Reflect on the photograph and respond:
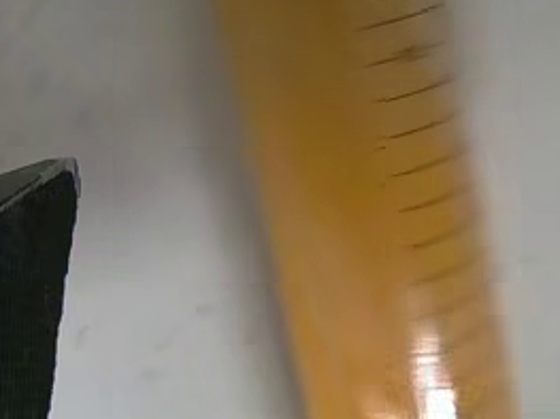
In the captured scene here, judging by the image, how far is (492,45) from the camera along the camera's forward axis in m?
0.131

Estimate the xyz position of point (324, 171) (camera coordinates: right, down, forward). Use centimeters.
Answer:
(0.6, -0.5, 11.4)

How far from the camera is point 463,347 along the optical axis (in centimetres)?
12.3

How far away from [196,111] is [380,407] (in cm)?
5.1

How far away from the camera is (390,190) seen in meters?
0.114

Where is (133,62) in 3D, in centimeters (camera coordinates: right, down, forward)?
(-2.2, -2.2, 12.6)

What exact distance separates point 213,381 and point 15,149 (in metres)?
0.048

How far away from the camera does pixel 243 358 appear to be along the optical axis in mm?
138

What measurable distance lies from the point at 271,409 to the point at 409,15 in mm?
68

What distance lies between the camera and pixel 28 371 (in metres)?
0.084

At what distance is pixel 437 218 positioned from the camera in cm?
11.7

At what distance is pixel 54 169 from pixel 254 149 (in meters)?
0.032

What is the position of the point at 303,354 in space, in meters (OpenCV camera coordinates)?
(0.003, 0.021, 0.126)

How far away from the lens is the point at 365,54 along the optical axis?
0.109 meters

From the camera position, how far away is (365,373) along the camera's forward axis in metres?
0.122

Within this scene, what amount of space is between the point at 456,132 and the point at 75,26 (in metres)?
0.058

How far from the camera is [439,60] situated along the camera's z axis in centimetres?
11.5
